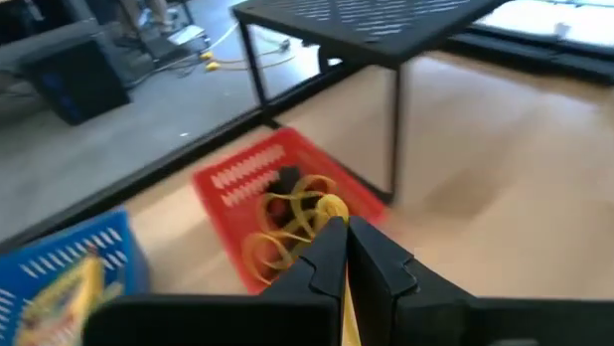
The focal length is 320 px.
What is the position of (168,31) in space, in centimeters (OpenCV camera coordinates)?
(-133.1, -136.1, 310.6)

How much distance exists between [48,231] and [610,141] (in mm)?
597

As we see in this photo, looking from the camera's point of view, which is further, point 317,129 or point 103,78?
point 103,78

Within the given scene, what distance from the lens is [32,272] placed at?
27.5 centimetres

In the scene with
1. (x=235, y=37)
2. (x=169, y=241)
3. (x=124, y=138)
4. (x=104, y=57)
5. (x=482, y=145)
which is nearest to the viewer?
(x=169, y=241)

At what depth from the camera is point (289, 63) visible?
2552 mm

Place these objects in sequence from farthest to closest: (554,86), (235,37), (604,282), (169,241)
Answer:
(235,37) > (554,86) > (169,241) > (604,282)

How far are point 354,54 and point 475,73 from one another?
316 mm

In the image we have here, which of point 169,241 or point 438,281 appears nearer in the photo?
point 438,281

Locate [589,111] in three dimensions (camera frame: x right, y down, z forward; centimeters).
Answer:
(32.7, -7.1, 36.1)

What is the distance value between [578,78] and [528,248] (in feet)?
0.97

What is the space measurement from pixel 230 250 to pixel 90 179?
1996mm

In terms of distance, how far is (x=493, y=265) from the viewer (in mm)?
249

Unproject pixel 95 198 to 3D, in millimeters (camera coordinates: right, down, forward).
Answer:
(-238, 29, 365)

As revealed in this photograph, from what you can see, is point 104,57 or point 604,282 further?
point 104,57

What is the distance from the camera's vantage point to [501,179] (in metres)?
0.31

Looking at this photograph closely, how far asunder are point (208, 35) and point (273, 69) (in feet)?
3.92

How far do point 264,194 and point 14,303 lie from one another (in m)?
0.22

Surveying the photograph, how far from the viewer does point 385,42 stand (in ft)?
0.72

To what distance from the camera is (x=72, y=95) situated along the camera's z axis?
7.459 ft

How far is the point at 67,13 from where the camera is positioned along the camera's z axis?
7.625 ft

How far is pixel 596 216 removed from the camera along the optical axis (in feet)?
0.87

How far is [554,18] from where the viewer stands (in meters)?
0.50
